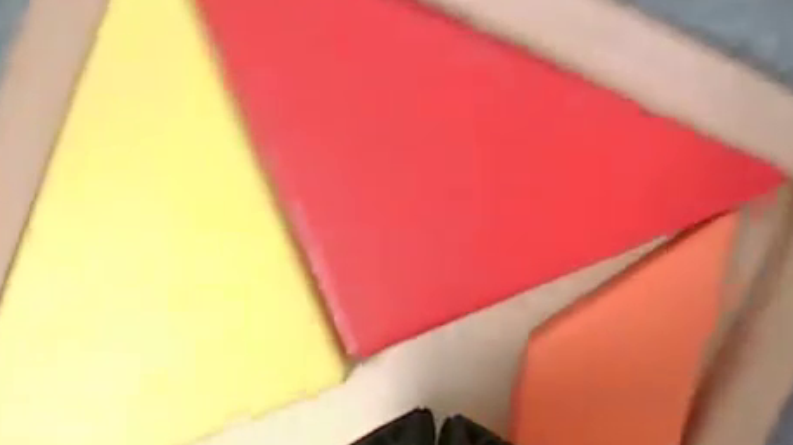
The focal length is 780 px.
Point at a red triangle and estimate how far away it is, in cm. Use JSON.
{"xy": [451, 172], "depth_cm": 11.2}
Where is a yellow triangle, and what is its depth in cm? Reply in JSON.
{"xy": [158, 321], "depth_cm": 11.4}
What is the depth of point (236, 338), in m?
0.115
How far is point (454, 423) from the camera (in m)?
0.122
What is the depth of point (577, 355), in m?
0.118
